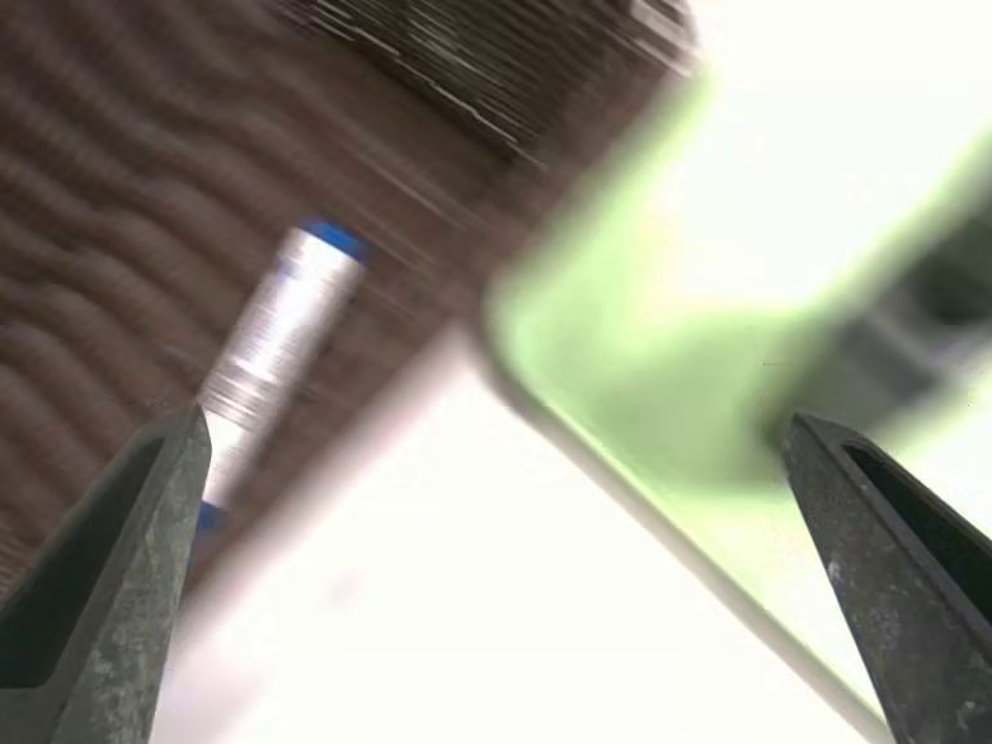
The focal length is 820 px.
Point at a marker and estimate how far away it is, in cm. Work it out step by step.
Location: (280, 330)
Edges: (221, 353), (290, 392)
Apparent size = √((290 - 221)² + (392 - 353)²) = 79 px
Physical size ≈ 3.1 cm
Distance from the camera = focal length × physical size / apparent size = 820 × 3.1 / 79 = 32.2 cm
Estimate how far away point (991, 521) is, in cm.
25.8
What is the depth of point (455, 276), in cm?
20.2
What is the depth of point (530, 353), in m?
0.29
